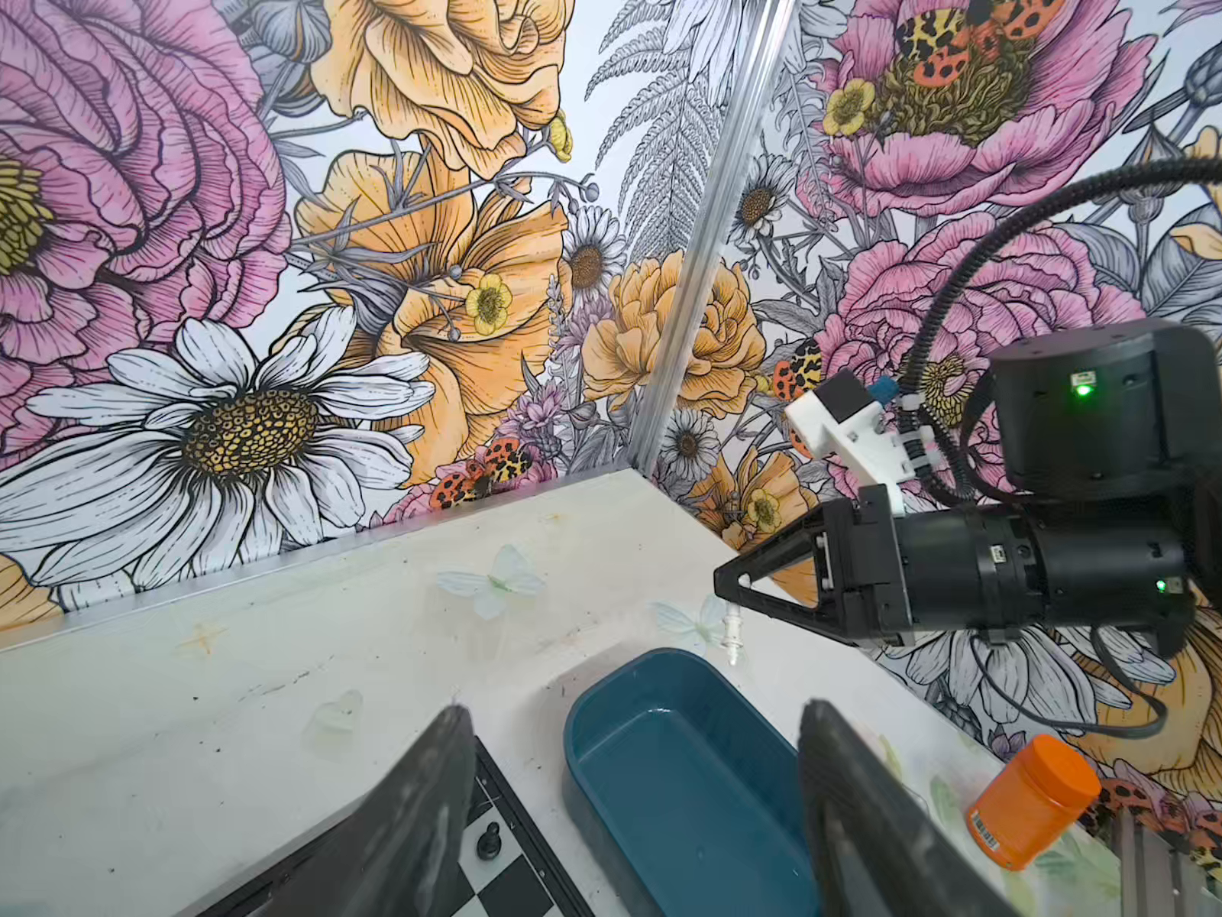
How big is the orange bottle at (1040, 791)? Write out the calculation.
Actual span ≈ 11.9 cm
Edges: (984, 852), (1078, 753)
Span in the image = √((1078 - 984)² + (852 - 753)²) = 137 px
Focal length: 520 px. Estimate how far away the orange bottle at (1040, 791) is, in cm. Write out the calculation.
Distance from the camera = focal length · actual span / span in the image = 520 · 11.9 / 137 = 45.2 cm
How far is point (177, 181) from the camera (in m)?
0.367
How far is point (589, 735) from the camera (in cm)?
43.5
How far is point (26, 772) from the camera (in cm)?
33.1
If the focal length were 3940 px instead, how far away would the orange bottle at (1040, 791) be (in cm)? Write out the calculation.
Distance from the camera = focal length · actual span / span in the image = 3940 · 11.9 / 137 = 342.2 cm
